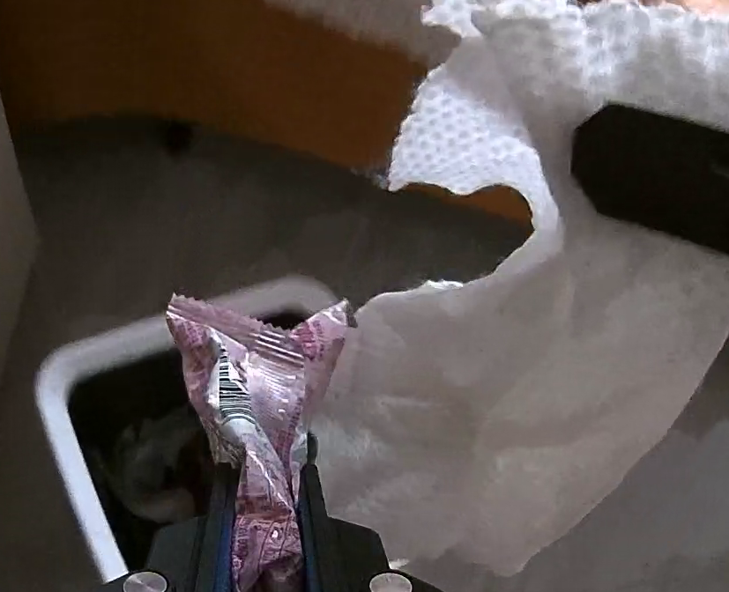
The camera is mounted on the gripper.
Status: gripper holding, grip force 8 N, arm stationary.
How far does the white trash bin @ 74,436 lie from the point of view of this shot?
28.8cm

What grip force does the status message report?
The reported grip force is 8 N.

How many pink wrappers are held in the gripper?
There is one pink wrapper in the gripper.

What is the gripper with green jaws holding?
The gripper's jaws are black, not green, and they are holding a crumpled pink wrapper.

Work out how far the spot at pixel 188,283 is from the camera's viewpoint.
65.4cm

What's the depth of the crumpled pink snack wrapper @ 259,383 in this frame?
13.3cm

In this picture, how far from the camera is the spot at pixel 353,28?
41.8cm

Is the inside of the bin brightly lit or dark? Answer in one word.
Dark.

